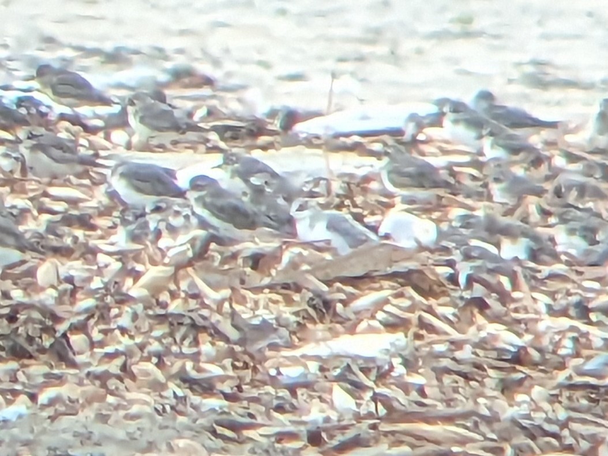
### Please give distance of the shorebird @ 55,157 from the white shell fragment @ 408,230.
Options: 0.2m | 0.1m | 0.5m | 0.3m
0.5m

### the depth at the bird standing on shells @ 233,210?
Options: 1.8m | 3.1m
1.8m

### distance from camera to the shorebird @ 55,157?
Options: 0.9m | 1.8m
1.8m

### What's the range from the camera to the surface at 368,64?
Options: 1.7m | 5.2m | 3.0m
1.7m

